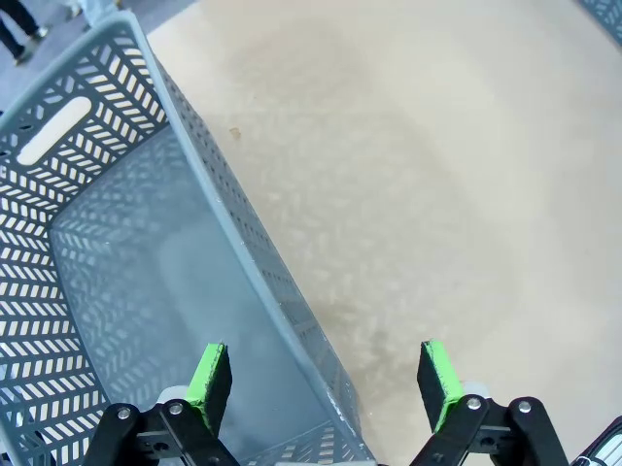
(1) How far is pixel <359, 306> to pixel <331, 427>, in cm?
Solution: About 9.1 centimeters.
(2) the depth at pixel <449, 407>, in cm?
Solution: About 8.9 centimeters.
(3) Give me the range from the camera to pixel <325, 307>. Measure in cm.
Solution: About 24.8 centimeters.
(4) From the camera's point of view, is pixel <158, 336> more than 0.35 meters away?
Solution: No.
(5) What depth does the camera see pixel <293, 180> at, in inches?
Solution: About 10.6 inches.
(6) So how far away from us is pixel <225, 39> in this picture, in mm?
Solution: About 306 millimeters.
